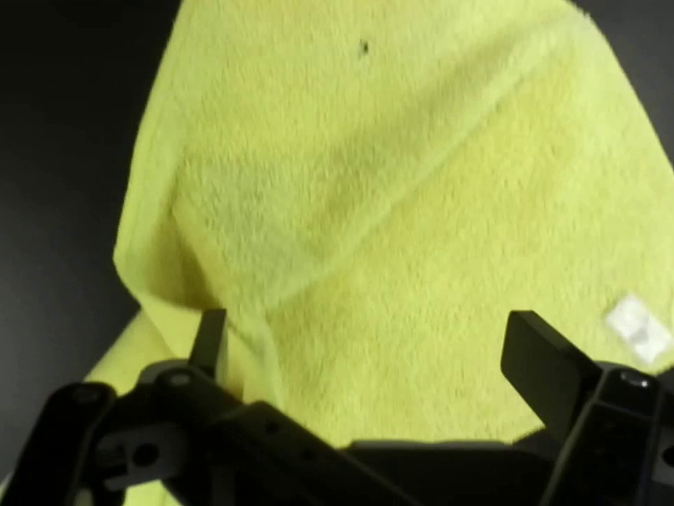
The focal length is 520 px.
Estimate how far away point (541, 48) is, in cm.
22.2
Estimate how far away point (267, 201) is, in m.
0.231
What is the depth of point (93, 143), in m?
0.234
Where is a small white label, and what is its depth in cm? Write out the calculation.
Location: (640, 328)
Edges: (625, 343), (653, 316)
Span in pixels = √((653 - 625)² + (343 - 316)²) = 39 px
Actual span ≈ 1.9 cm
Depth = focal length · actual span / span in pixels = 520 · 1.9 / 39 = 25.3 cm
